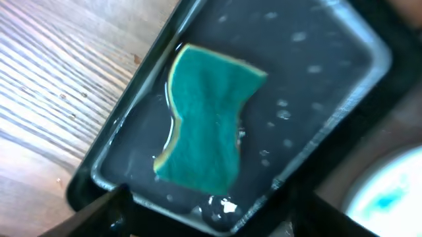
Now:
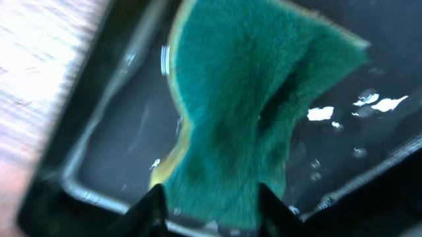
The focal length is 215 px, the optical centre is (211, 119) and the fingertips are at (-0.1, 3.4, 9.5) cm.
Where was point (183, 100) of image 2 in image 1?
[176, 104]
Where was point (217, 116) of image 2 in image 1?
[195, 113]
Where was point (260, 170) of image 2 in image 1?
[221, 147]
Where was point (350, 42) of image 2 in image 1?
[253, 72]
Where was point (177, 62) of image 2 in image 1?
[173, 85]
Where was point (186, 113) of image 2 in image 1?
[177, 113]
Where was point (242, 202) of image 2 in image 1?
[215, 173]
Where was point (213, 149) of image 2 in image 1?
[193, 133]
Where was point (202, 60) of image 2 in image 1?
[186, 83]
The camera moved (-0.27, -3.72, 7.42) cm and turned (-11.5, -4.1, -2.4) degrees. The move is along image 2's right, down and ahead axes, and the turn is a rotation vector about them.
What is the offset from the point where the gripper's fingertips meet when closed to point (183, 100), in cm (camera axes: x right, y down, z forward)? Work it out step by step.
Same point in image 1: (176, 104)
Lens distortion: small
With the camera's turn undone = (176, 104) rotated by (11.5, 4.1, 2.4) degrees = (192, 59)
Shift in y = 59 - 100 = -41 px
Pixels from centre = 59 - 119 = -60 px
Depth = (focal length * move down - pixels from centre * move ahead) / shift = (215 * (-3.72) - (-60) * 7.42) / (-41) = (-799.8 - (-445.2)) / (-41) = -354.6 / (-41) = 8.6 cm
Right of the camera = (x - centre x) * depth / focal length = (183 - 211) * 8.6 / 215 = -1.1 cm
Down from the camera = (y - centre y) * depth / focal length = (100 - 119) * 8.6 / 215 = -0.8 cm
Offset = (right, down, depth) - fingertips = (-1.1, -0.8, 8.6) - (-0.1, 3.4, 9.5) = (-1.0, -4.2, -0.9) cm
Between the fingers? no
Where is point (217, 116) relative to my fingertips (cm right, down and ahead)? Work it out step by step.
Same point in image 1: (195, 113)
Lens distortion: small
With the camera's turn undone = (195, 113) rotated by (11.5, 4.1, 2.4) degrees = (211, 69)
Shift in y = 69 - 116 = -47 px
Pixels from centre = 69 - 119 = -50 px
Depth = (focal length * move down - pixels from centre * move ahead) / shift = (215 * (-3.72) - (-50) * 7.42) / (-47) = (-799.8 - (-371)) / (-47) = -428.8 / (-47) = 9.1 cm
Right of the camera = (x - centre x) * depth / focal length = (217 - 211) * 9.1 / 215 = 0.3 cm
Down from the camera = (y - centre y) * depth / focal length = (116 - 119) * 9.1 / 215 = -0.1 cm
Offset = (right, down, depth) - fingertips = (0.3, -0.1, 9.1) - (-0.1, 3.4, 9.5) = (0.4, -3.5, -0.4) cm
Between the fingers? no
